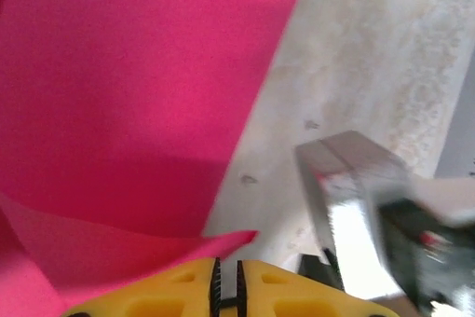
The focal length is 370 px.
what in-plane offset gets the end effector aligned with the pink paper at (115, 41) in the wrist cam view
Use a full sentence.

To aim the arm at the pink paper, jog it 3.0 centimetres to the left and 5.4 centimetres up.

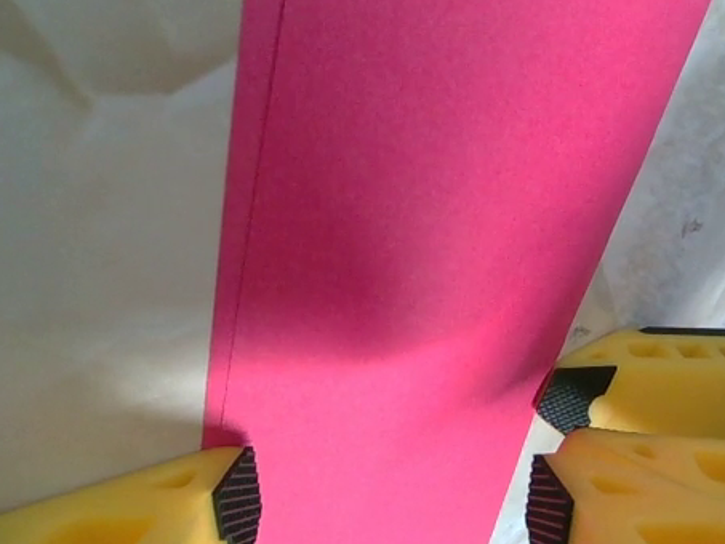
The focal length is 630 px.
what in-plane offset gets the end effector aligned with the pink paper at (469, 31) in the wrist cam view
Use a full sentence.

To aim the arm at the pink paper, jog it 1.0 centimetres to the right and 6.1 centimetres up.

